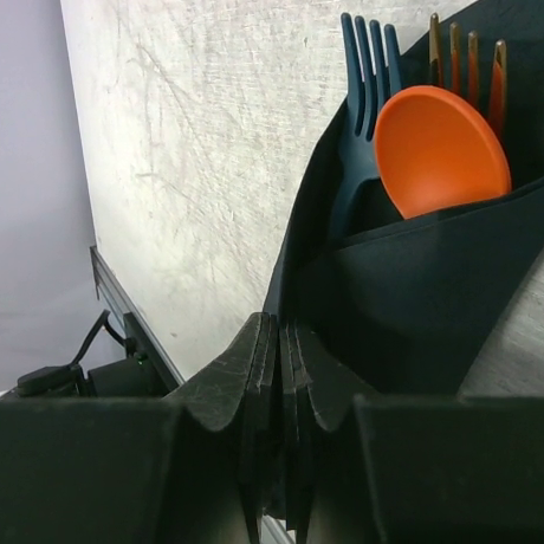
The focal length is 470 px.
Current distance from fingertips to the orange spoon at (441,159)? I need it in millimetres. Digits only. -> 71
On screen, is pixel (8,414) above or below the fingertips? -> below
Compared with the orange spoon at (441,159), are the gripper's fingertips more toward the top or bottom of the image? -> bottom
